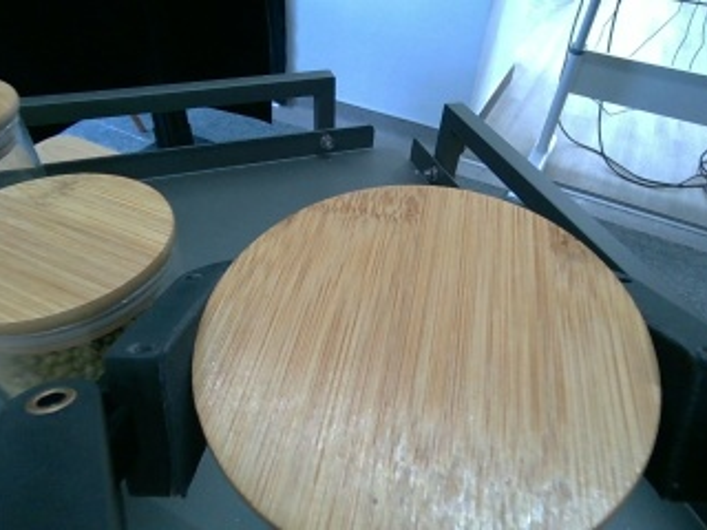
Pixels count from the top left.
[request] Which lies at a shorter distance from the camera: the point at (60,367) or the point at (442,43)?
[reply] point at (60,367)
[request] I'm trying to tell which is farther from the camera, the point at (597,76) or the point at (38,330).
[reply] point at (597,76)
[request] Which one is more in the foreground, the point at (56,78) or the point at (624,215)?
[reply] point at (56,78)
[request] The point at (1,124) — depth in meters? Leave out the unit.
[reply] 0.18
[request] From the point at (442,43), how far is the point at (1,124) in meters? Leave out the unit.
[reply] 1.56
[request] Tell me how far it is between the point at (38,330) and the point at (56,78). [meters] Leave out the unit.
[reply] 1.38
